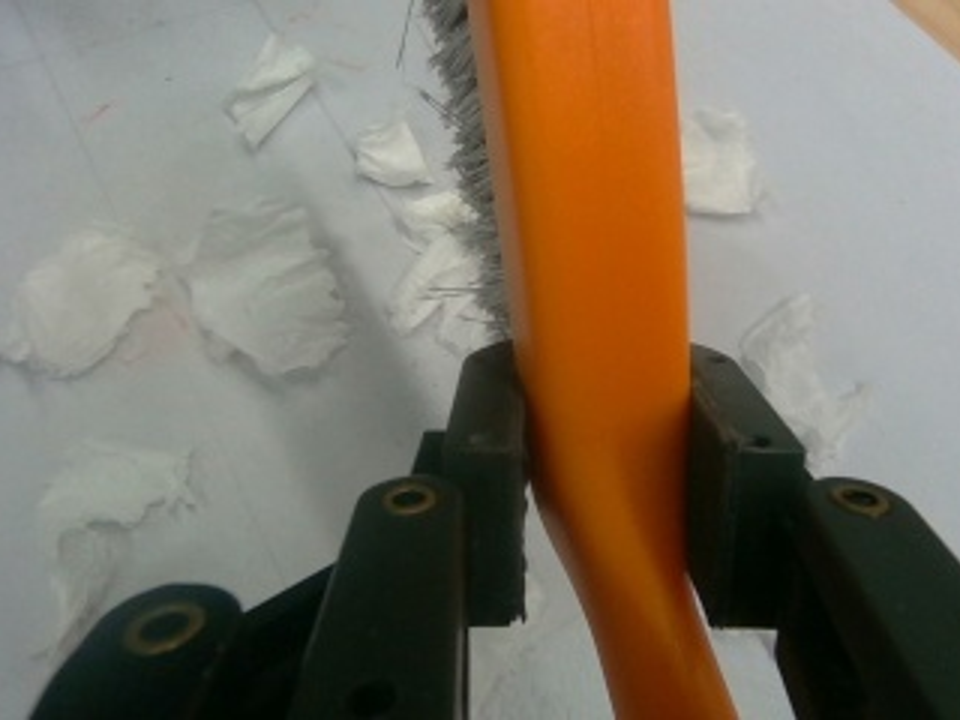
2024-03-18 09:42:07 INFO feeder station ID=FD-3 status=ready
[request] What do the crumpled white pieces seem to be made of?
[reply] Thin paper or tissue
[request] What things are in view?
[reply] A brush, crumpled white scraps, gripper jaws, a pale surface
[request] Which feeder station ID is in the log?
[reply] The log gives the feeder station ID as FD-3.
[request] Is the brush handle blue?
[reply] No, the brush handle is orange.
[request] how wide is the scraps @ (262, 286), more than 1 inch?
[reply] yes
